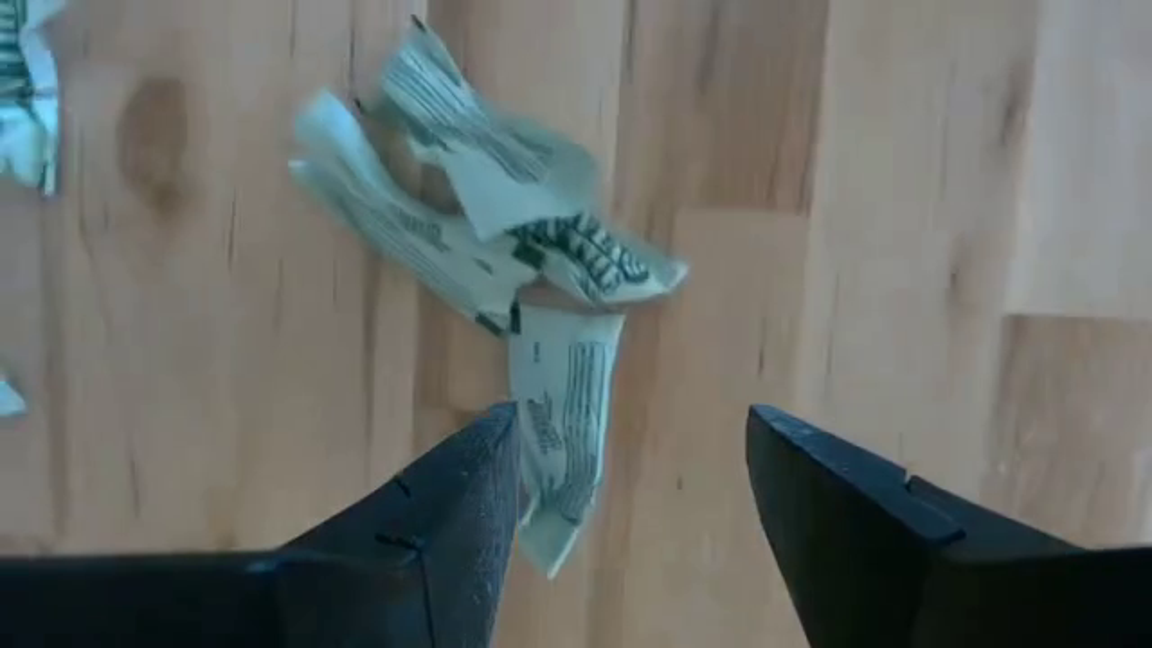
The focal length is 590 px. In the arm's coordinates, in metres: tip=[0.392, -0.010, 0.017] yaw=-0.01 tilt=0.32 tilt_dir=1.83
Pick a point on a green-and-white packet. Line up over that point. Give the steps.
Green-and-white packet: pixel (562, 350)
Spot straight below the gripper: (636, 400)
Gap right in the image ≈ -0.017 m
Gap up in the image ≈ 0.012 m
Image right, in the arm's axes = (cos(yaw), sin(yaw)) = (cos(-0.01), sin(-0.01)) = (1.000, -0.010)
Image up, in the arm's axes = (-sin(yaw), cos(yaw)) = (0.010, 1.000)
Move = gap right × image right + gap up × image up = -0.017 × (1.000, -0.010) + 0.012 × (0.010, 1.000) = (-0.017, 0.012) m
Target = tip + move = (0.392, -0.010) + (-0.017, 0.012) = (0.375, 0.002) m
Length of the move = √((-0.017)² + 0.012²) = 0.021 m
Lined up before the move (within 0.02 m)? 0.021 ≥ 0.02, so no
